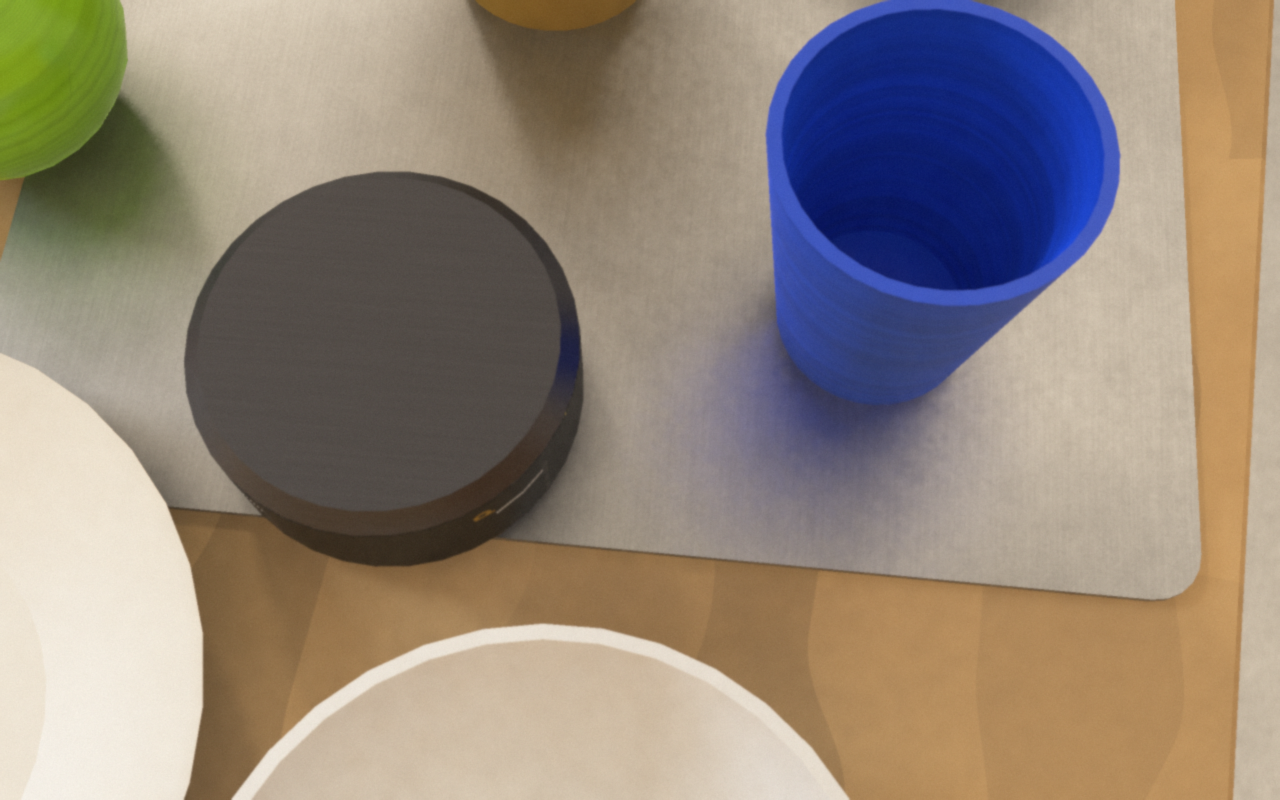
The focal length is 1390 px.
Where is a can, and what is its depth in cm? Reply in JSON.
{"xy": [388, 367], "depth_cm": 29.4}
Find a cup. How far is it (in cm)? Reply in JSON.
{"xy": [927, 189], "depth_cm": 32.3}
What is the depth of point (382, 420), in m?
0.290
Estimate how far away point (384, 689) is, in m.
0.274
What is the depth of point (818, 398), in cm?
33.0
